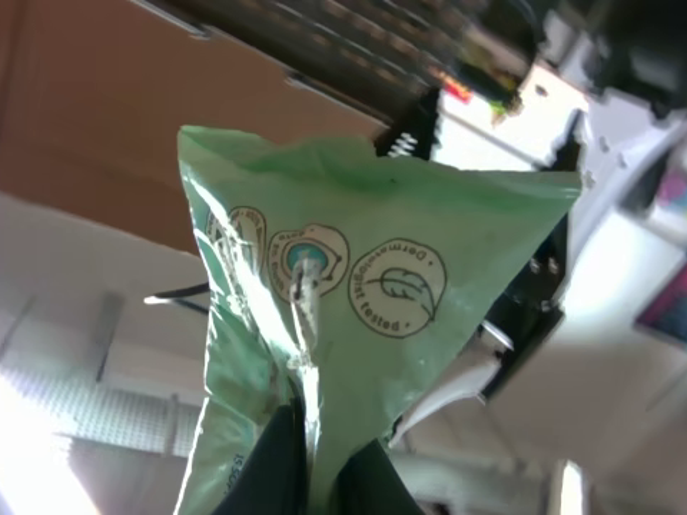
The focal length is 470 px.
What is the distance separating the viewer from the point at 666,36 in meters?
0.33

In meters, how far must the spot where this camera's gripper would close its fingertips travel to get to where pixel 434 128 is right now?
0.25

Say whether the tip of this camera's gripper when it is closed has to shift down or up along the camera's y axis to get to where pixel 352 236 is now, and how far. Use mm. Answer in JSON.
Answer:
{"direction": "up", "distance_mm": 39}

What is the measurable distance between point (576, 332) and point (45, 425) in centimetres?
282.8

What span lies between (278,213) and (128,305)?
268.9 centimetres

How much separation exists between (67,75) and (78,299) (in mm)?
1986

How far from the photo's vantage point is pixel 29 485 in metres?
1.39

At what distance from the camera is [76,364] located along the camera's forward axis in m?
2.17

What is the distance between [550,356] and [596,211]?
280.8cm

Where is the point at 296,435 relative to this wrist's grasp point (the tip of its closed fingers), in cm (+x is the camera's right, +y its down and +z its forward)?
(-0.3, -0.5, -1.8)

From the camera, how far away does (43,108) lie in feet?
2.63

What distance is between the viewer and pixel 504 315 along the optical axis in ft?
1.55

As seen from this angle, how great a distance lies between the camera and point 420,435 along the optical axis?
2.72m

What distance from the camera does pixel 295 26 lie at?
415 mm

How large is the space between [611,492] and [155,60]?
3.78 metres

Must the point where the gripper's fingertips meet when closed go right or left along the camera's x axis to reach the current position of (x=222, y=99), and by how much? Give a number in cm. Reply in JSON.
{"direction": "left", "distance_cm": 21.1}

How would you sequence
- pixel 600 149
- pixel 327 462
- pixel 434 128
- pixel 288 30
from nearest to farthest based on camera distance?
1. pixel 327 462
2. pixel 434 128
3. pixel 600 149
4. pixel 288 30

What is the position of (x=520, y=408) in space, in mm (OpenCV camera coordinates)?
(1125, 965, 3014)

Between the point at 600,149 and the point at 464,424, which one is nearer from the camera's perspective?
the point at 600,149

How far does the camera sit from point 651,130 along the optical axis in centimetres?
36.2

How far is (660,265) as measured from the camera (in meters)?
2.83

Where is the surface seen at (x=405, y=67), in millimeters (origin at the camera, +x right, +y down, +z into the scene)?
(61, -186, 457)

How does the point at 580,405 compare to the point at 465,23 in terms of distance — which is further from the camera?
the point at 580,405

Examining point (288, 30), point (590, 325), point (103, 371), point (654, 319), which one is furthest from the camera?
point (590, 325)

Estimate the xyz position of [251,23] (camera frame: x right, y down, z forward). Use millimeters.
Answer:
(-83, -209, 408)

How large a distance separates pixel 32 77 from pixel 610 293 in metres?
3.04
